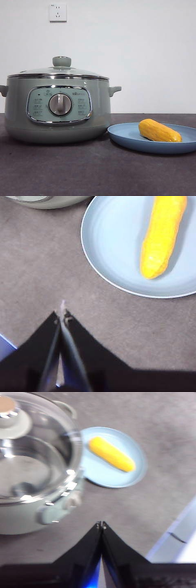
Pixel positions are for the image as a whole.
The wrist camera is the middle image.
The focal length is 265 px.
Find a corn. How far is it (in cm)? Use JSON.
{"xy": [164, 229], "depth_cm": 32.5}
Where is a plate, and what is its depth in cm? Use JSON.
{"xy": [115, 242], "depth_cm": 37.0}
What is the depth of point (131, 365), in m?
0.302
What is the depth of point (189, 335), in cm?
29.9
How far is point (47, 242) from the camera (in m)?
0.408
